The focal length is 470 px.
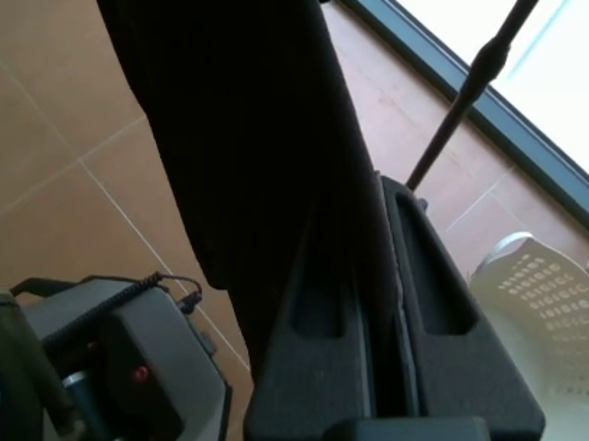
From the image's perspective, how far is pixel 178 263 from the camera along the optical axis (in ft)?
4.02

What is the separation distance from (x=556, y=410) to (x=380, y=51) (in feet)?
3.84

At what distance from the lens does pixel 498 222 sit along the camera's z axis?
4.352 ft

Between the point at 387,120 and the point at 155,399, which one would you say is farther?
the point at 387,120

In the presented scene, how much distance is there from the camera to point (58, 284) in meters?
0.98

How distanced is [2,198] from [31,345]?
927mm

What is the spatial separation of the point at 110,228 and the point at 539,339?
1.14 meters

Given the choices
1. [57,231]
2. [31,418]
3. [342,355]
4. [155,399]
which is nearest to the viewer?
[342,355]

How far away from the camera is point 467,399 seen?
0.08m

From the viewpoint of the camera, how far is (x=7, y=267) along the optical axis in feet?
3.94

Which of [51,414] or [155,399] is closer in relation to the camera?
[51,414]

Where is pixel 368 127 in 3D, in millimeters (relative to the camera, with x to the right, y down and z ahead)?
(232, -287, 1421)

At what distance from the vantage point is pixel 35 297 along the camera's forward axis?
1.03m

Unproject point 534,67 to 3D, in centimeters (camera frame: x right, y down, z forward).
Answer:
(73.0, -46.7, 134.7)

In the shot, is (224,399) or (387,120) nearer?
(224,399)

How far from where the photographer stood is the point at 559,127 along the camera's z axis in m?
1.39

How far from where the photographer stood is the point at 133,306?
0.95m

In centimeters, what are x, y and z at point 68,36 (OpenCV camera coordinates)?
(-67.9, -55.7, 143.7)

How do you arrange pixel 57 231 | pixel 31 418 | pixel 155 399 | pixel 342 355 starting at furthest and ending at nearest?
pixel 57 231, pixel 155 399, pixel 31 418, pixel 342 355

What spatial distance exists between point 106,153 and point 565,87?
52.36 inches

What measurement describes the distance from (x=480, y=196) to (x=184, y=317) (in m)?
0.91

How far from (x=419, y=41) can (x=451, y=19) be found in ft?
0.45

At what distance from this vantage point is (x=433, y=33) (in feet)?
4.96
